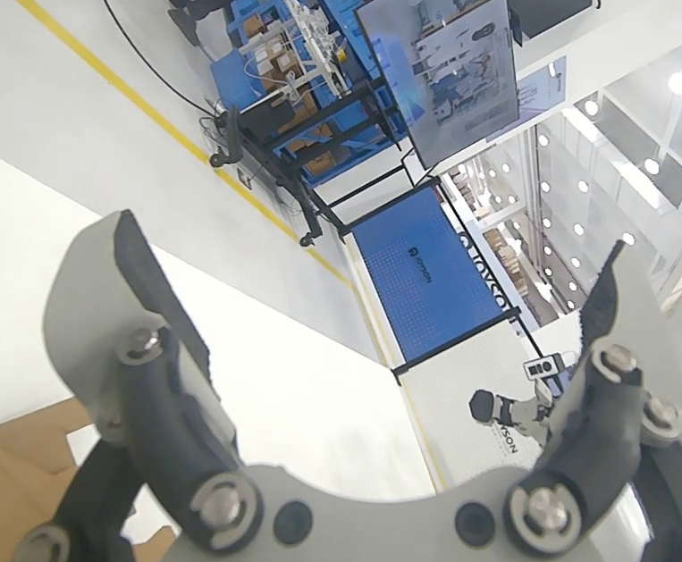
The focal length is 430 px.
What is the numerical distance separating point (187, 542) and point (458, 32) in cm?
261.3

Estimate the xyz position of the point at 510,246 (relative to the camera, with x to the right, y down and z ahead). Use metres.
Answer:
(2.584, -0.512, 6.298)

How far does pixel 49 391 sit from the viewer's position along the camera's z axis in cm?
27.1

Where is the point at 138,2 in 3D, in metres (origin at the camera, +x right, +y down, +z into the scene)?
(-1.200, -1.619, 2.389)

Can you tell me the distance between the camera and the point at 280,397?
0.54 meters

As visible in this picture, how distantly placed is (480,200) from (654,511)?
647.1 centimetres

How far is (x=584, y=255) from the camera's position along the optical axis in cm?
610.0

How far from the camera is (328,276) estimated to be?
3350 mm

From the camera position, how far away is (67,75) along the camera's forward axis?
1.49 m

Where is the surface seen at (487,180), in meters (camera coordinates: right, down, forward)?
(2.154, -1.459, 6.019)

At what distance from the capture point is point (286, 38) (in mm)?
3301

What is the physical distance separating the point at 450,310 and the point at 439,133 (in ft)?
5.09

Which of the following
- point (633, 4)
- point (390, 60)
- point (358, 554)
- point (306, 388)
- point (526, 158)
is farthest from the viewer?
point (526, 158)

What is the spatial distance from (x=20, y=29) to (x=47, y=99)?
0.891ft

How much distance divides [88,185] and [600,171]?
5724 mm

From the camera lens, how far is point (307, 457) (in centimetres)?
53.7

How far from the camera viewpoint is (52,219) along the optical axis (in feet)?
1.08

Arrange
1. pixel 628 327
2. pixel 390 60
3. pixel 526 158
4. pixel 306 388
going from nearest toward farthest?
1. pixel 628 327
2. pixel 306 388
3. pixel 390 60
4. pixel 526 158

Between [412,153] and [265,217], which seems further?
[412,153]

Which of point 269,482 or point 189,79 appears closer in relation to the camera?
point 269,482

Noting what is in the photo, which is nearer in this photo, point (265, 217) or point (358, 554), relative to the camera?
point (358, 554)

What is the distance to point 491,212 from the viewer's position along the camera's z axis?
20.025 feet

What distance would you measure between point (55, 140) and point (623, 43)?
405.0 cm
